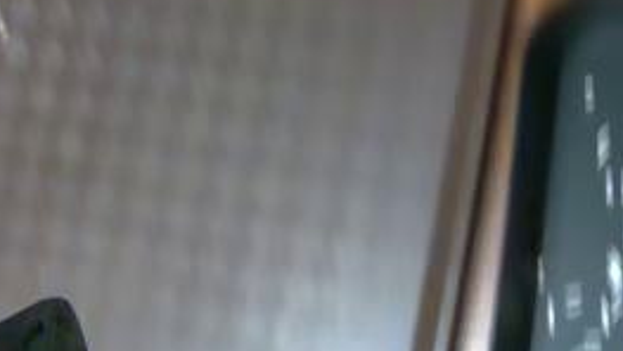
**Question:** How far are point (453, 292) and point (34, 1) from each other? I need it in meters.
**Answer:** 0.209

**Question:** Estimate how far point (254, 349) lies from point (538, 46) in the physical scene. I need it in meters.
**Answer:** 0.156

**Question:** Point (538, 46) is how far from the camera? I need it in meters.
**Answer:** 0.260

**Question:** How far does the camera sit from point (159, 224)? I need it in meters.
**Answer:** 0.321

**Question:** Tell me the distance between point (81, 86) and point (159, 224). I need it in meters.
**Answer:** 0.065

**Question:** Is point (453, 292) or is point (81, 86) the farther one from the camera?
**Answer:** point (81, 86)

**Question:** Compute the depth of point (254, 349) in camera coordinates. I need it in meters.
**Answer:** 0.309

